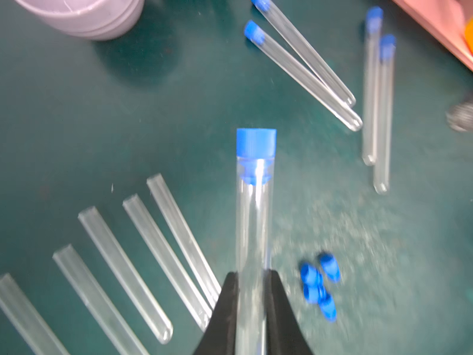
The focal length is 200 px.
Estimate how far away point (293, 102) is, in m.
0.22
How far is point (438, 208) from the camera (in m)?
0.22
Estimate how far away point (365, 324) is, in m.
0.21
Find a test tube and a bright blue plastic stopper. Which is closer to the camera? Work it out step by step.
Test tube: at (275, 51), depth ~ 22.2 cm
Bright blue plastic stopper: at (314, 293), depth ~ 20.0 cm
Depths: 20.0 < 22.2
Closer: bright blue plastic stopper
